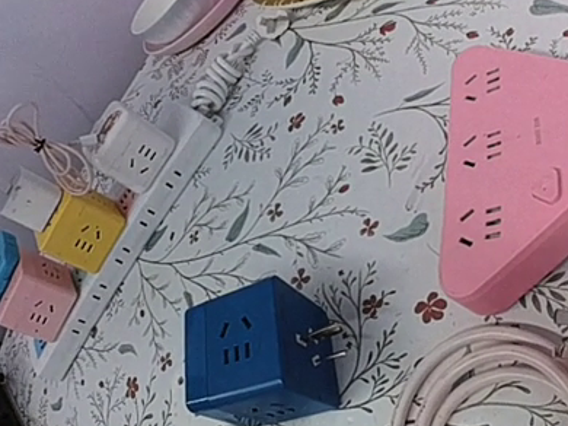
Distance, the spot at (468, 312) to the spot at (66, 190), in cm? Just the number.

31

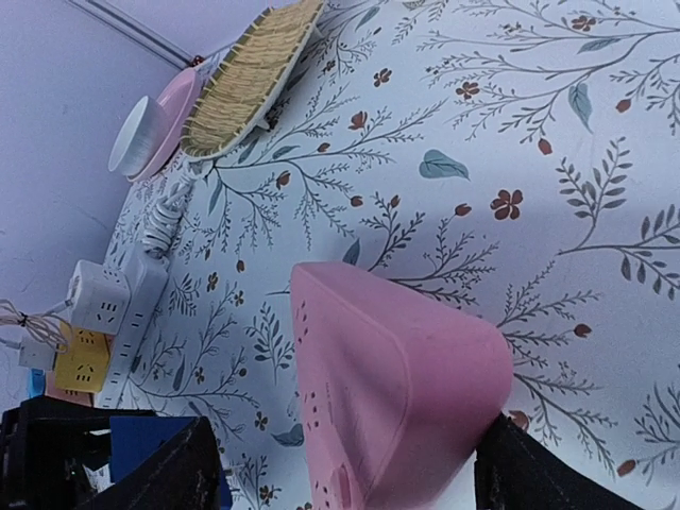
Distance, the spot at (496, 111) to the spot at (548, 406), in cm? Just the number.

15

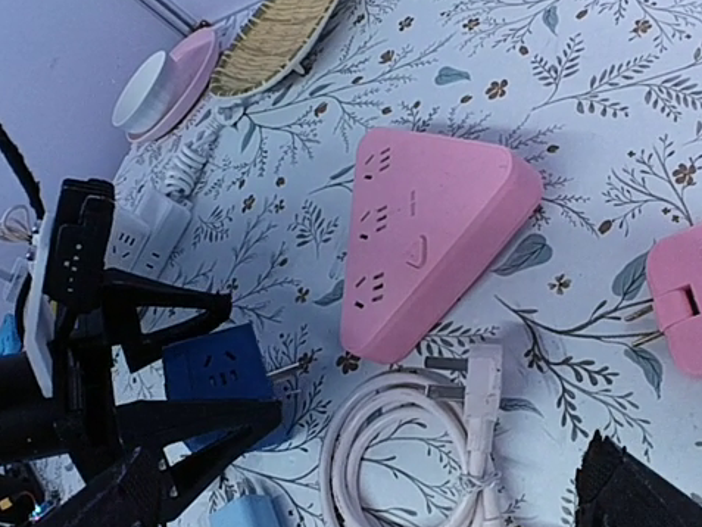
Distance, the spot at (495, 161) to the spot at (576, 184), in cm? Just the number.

6

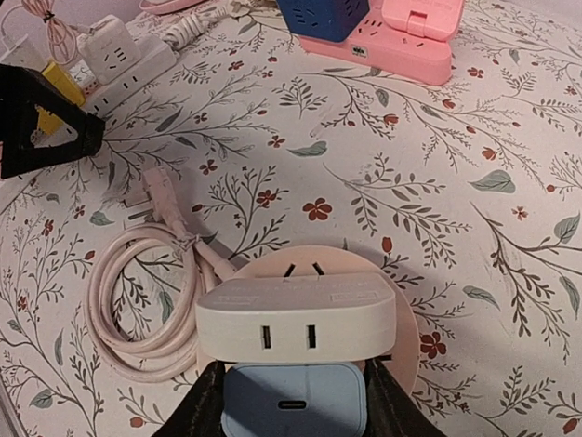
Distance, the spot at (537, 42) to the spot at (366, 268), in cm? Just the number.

35

